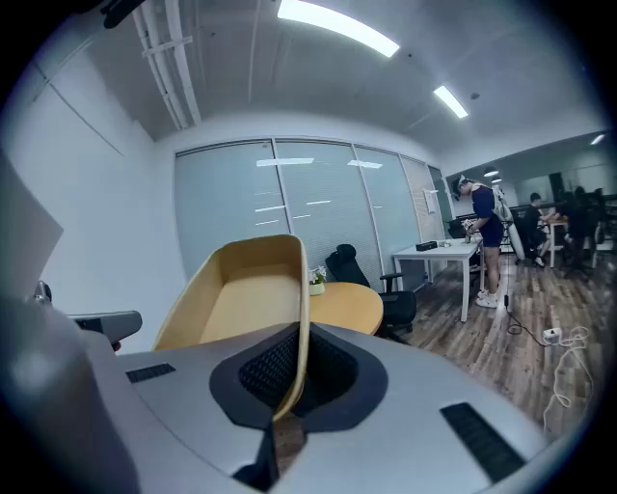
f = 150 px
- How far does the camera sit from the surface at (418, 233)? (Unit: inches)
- 82.1 in from the camera.
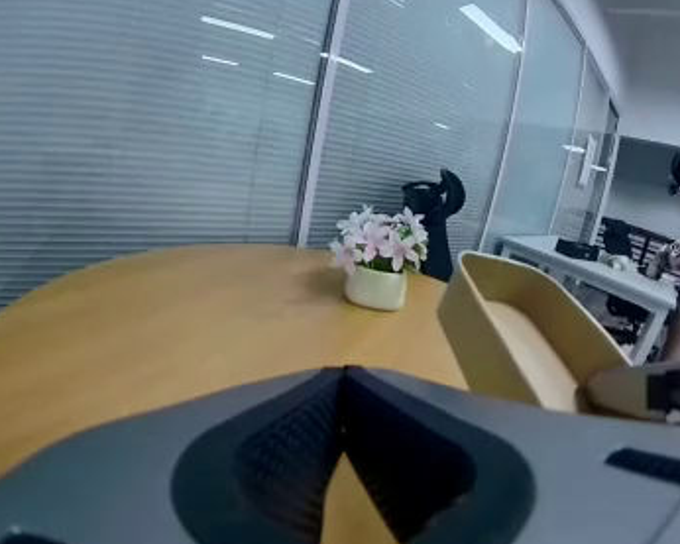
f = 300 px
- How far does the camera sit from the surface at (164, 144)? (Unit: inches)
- 24.0 in from the camera.
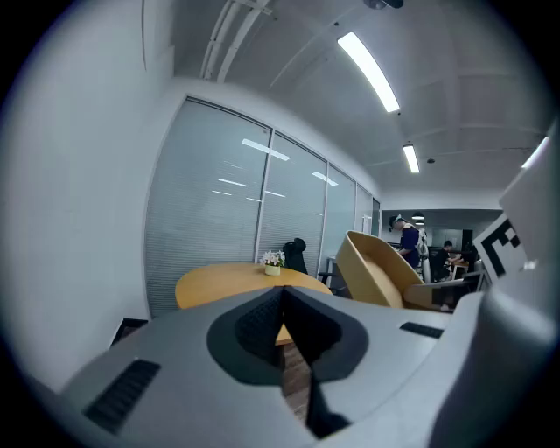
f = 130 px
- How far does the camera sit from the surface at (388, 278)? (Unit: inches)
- 7.4 in from the camera.
